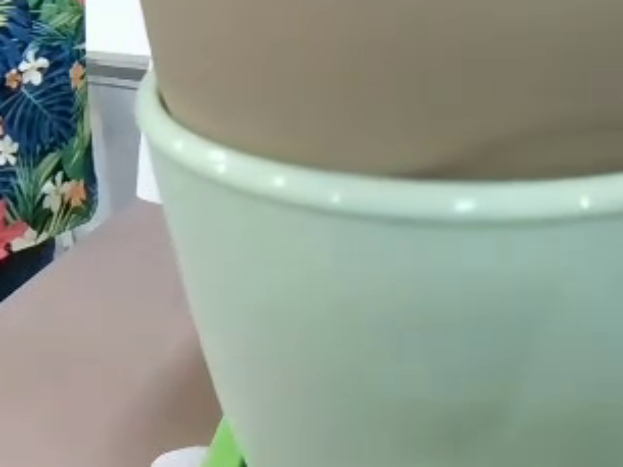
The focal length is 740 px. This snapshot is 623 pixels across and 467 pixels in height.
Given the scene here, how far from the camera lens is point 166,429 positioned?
15.58 inches

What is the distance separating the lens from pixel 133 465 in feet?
1.21

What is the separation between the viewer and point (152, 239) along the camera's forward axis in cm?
57.8

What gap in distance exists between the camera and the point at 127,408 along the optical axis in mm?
408

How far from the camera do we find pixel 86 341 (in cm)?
46.2

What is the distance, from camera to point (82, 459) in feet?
1.22

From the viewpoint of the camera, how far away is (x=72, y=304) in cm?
49.8

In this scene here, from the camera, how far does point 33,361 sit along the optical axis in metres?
0.44

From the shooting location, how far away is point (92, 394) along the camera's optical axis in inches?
16.41

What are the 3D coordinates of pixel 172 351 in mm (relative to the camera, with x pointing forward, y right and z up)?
(456, -87, -75)
